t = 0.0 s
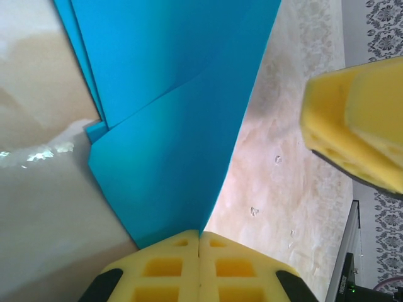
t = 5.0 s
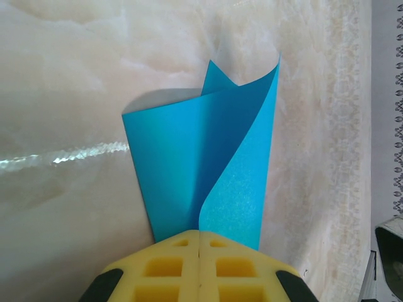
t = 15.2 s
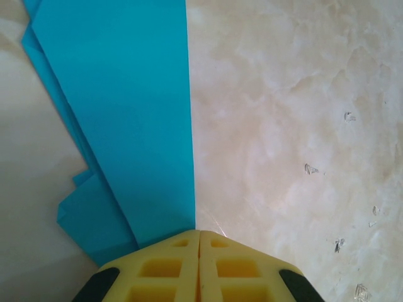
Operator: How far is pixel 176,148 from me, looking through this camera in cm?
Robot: 9.0
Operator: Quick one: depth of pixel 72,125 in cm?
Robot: 7.4
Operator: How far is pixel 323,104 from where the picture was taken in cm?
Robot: 14.4
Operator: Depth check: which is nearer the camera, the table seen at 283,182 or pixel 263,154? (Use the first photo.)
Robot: pixel 263,154
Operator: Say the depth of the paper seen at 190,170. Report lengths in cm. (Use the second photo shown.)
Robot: 9.1
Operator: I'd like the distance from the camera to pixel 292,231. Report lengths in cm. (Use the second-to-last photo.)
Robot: 18.7
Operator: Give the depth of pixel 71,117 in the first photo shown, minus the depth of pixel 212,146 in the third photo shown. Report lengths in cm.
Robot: -3.4
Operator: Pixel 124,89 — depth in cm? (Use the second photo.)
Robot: 7.6
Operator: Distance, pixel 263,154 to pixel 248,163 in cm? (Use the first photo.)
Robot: 2.3
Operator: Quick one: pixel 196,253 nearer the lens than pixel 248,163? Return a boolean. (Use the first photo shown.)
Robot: True
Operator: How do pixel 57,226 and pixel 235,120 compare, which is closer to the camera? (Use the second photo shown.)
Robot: pixel 57,226
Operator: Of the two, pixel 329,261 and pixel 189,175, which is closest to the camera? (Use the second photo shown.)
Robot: pixel 189,175
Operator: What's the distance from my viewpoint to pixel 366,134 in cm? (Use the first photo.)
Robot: 6.1
